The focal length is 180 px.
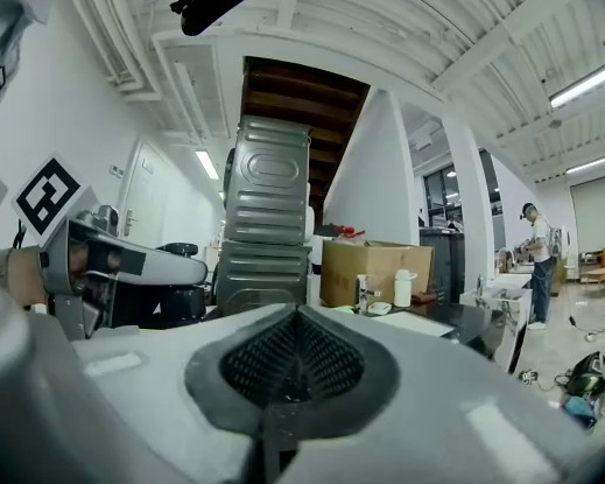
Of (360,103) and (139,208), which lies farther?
(139,208)

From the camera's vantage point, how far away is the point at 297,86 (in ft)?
4.514

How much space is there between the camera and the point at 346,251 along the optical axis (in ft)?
3.423

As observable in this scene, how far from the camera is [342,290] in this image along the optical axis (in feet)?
3.517

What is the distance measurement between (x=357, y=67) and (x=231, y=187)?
152.1 cm

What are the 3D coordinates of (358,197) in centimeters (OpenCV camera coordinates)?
(65.8, -50.6, 196.4)

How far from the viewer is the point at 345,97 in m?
1.501

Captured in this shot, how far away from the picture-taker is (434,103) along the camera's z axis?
4.352 feet

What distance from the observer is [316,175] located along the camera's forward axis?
232.5 cm

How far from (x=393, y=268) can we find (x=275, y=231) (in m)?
0.699

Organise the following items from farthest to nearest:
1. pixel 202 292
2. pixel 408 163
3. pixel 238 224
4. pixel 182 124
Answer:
pixel 182 124 > pixel 408 163 > pixel 238 224 > pixel 202 292

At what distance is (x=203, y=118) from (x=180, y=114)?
0.333m

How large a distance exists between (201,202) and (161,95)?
3196 mm

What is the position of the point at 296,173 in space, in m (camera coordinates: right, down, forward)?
(-0.035, -0.438, 1.064)

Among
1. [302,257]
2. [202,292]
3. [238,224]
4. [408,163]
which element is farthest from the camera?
[408,163]

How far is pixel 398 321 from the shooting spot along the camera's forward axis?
27.24 inches

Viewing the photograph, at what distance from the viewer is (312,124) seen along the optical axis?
5.878 feet

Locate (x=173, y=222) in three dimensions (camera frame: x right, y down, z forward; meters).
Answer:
(-2.389, -0.309, 2.781)

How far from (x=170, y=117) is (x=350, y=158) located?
256.3 cm

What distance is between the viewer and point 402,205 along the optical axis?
133.1 centimetres

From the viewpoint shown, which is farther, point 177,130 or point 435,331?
point 177,130

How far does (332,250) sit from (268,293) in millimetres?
520
